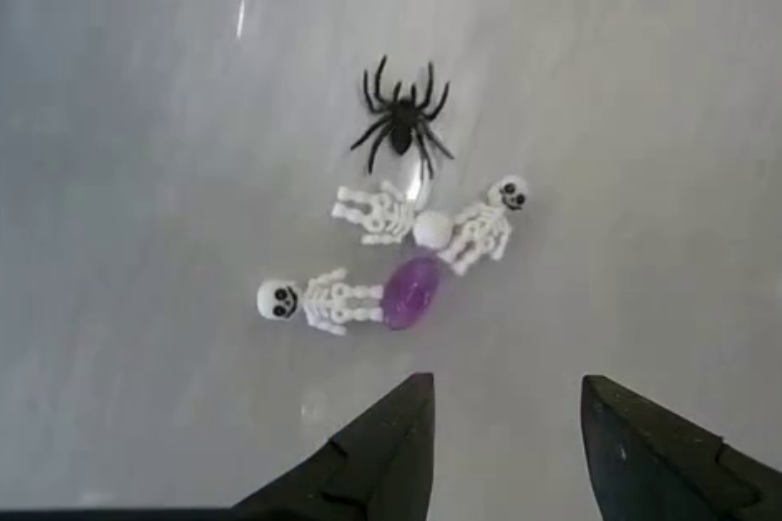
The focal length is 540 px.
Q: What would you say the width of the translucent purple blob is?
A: about 0.6 inches
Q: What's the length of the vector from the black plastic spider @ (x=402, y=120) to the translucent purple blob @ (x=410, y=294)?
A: about 2.1 inches
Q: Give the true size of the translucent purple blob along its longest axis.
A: about 1.0 inches
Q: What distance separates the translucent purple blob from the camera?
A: about 6.6 inches
